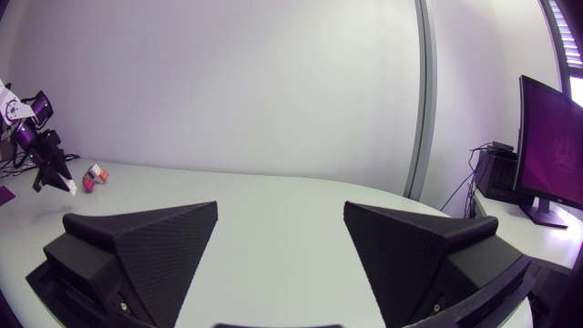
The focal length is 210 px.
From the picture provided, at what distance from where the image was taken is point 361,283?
26.6 cm

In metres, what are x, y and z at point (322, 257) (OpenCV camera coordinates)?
(0.071, 0.188, 0.338)

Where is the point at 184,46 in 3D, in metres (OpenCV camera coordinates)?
(-0.391, -0.420, 0.674)

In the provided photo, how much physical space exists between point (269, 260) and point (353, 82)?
708 millimetres

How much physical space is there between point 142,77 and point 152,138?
10.33 inches

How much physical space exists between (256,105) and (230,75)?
0.498ft

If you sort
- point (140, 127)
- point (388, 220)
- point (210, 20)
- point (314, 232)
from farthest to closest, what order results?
point (140, 127) > point (210, 20) > point (314, 232) > point (388, 220)

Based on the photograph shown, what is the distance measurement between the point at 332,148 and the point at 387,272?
765 mm

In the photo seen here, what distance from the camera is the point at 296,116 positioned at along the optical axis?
0.773 metres

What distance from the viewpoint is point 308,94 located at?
2.489 ft

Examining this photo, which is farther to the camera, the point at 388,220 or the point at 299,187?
the point at 299,187

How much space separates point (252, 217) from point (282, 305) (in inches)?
10.11

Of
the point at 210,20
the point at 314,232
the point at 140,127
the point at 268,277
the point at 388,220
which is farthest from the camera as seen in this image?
the point at 140,127

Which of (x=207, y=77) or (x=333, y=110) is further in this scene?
(x=333, y=110)

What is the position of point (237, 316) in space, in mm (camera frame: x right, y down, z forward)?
(-59, 207, 199)

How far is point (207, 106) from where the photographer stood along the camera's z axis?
0.736m

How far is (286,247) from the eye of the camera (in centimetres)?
36.4

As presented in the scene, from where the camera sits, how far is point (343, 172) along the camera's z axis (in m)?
0.839

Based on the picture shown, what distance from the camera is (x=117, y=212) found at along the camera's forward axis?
372 mm

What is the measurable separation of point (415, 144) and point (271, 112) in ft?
1.763

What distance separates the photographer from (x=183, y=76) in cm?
70.1

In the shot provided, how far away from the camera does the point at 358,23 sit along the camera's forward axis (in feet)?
2.319
